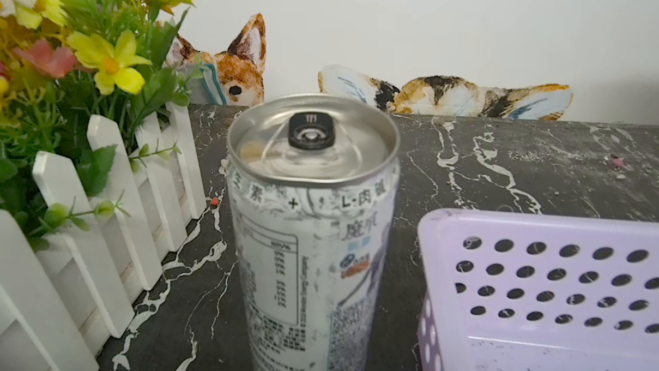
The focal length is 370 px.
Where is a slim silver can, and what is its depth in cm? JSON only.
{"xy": [314, 166], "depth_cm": 10.6}
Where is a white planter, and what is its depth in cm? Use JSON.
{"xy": [1, 359], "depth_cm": 15.9}
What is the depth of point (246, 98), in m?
0.506
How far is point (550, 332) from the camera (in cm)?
20.4
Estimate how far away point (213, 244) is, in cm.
28.9
